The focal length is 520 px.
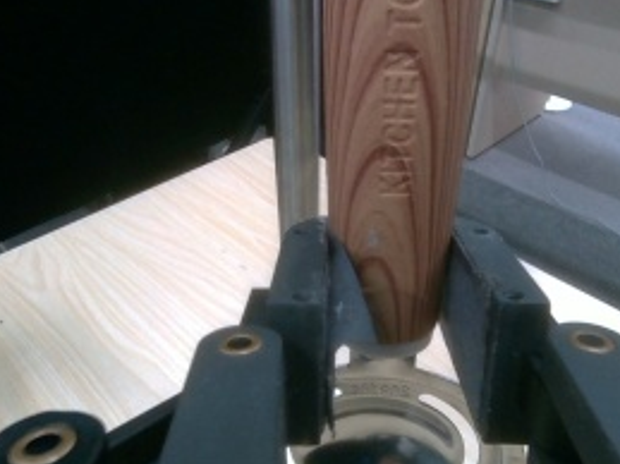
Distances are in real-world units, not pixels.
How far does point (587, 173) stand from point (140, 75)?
4.634 feet

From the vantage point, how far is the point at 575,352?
6.7 cm

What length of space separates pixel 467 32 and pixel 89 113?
3.808 feet

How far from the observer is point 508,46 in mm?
1504

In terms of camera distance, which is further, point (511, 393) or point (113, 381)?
point (113, 381)

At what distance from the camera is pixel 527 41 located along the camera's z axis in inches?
57.25

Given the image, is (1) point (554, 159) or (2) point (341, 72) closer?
(2) point (341, 72)

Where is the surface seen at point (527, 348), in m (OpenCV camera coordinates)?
(0.032, 0.017, 0.074)

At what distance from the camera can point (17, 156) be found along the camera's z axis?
1.05m

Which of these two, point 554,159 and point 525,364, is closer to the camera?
point 525,364

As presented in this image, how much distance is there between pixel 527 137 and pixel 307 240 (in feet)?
6.46

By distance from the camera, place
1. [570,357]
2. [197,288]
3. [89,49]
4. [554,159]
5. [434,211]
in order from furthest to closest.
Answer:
1. [554,159]
2. [89,49]
3. [197,288]
4. [434,211]
5. [570,357]

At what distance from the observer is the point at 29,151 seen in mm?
1066

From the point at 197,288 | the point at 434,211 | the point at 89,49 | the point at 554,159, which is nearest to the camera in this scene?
the point at 434,211

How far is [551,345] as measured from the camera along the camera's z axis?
69 mm

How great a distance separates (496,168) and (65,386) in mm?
1572

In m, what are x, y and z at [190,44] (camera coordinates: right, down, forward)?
(-0.272, -0.432, 1.202)

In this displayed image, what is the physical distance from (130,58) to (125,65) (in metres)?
0.02

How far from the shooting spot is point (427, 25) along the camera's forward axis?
0.251 ft

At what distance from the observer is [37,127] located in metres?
1.05

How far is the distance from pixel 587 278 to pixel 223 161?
1.09 m

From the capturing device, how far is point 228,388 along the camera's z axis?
2.44 inches

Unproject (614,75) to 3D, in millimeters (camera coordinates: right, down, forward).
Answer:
(806, -416, 1322)
